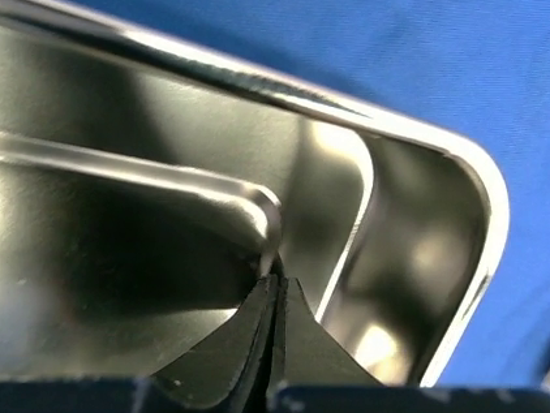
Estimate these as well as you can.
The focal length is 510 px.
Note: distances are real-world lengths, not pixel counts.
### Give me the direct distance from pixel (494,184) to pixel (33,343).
Approximately 4.5 inches.

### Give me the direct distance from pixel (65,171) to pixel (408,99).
Approximately 3.5 inches.

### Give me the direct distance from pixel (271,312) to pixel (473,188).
Approximately 2.0 inches.

